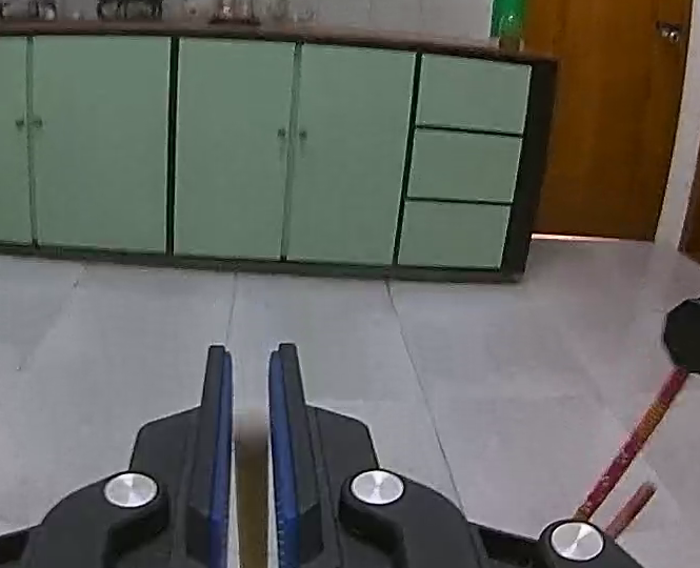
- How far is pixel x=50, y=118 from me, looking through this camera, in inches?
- It's 70.3 inches away.
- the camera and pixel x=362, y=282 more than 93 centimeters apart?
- yes
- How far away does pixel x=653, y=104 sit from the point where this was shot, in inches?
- Estimated at 100.2 inches.
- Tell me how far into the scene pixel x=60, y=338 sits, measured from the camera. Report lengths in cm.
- Maybe 156.7 centimeters.
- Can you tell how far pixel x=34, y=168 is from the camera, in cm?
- Looks like 184.9 centimeters.
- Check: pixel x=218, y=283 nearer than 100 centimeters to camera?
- no
